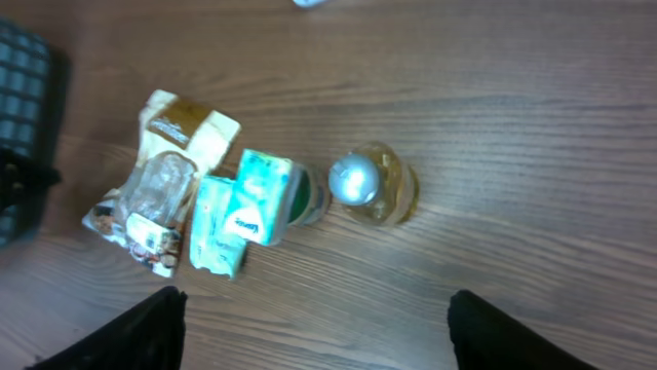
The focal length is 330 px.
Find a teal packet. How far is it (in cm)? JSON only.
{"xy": [218, 247], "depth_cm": 39.2}
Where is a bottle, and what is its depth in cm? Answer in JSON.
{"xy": [373, 183], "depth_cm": 19.7}
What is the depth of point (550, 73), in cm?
30.9
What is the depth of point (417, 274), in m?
0.335
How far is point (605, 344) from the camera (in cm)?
27.6
